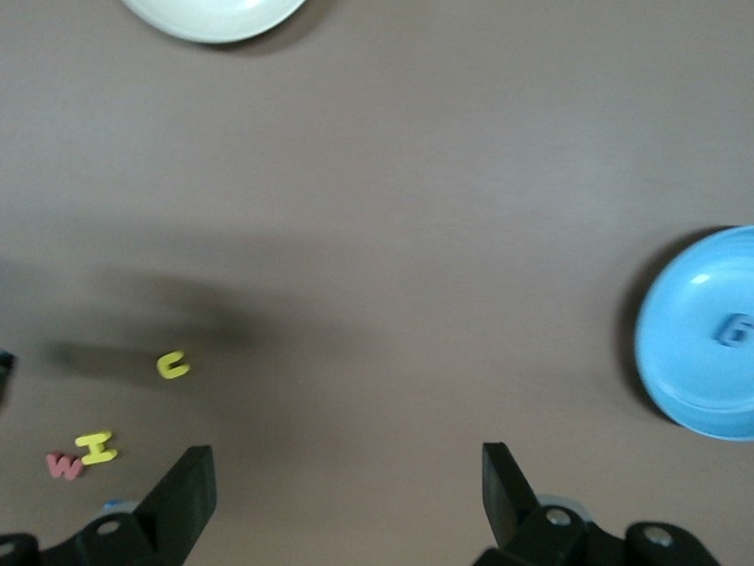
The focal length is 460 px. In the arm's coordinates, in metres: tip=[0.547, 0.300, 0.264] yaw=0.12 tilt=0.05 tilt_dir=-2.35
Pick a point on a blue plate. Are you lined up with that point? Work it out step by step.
Blue plate: pixel (695, 324)
Going straight down, the gripper lands at: (376, 305)
Gap right in the image ≈ 0.297 m
Gap up in the image ≈ -0.020 m
Image right, in the arm's axes = (cos(yaw), sin(yaw)) = (cos(0.12), sin(0.12)) = (0.993, 0.120)
Image up, in the arm's axes = (-sin(yaw), cos(yaw)) = (-0.120, 0.993)
Move = gap right · image right + gap up · image up = 0.297 · (0.993, 0.120) + (-0.020) · (-0.120, 0.993) = (0.297, 0.016) m
Target = tip + move = (0.547, 0.300) + (0.297, 0.016) = (0.844, 0.316) m
Length of the move = √(0.297² + 0.016²) = 0.297 m
Lined up (within 0.02 m)? 0.297 ≥ 0.02, so no
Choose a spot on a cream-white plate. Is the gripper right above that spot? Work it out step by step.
Cream-white plate: pixel (194, 20)
Going straight down, the gripper lands at: (376, 305)
Gap right in the image ≈ -0.152 m
Gap up in the image ≈ 0.252 m
Image right, in the arm's axes = (cos(yaw), sin(yaw)) = (cos(0.12), sin(0.12)) = (0.993, 0.120)
Image up, in the arm's axes = (-sin(yaw), cos(yaw)) = (-0.120, 0.993)
Move = gap right · image right + gap up · image up = -0.152 · (0.993, 0.120) + 0.252 · (-0.120, 0.993) = (-0.181, 0.232) m
Target = tip + move = (0.547, 0.300) + (-0.181, 0.232) = (0.366, 0.532) m
Length of the move = √((-0.181)² + 0.232²) = 0.294 m
Lined up (within 0.02 m)? 0.294 ≥ 0.02, so no
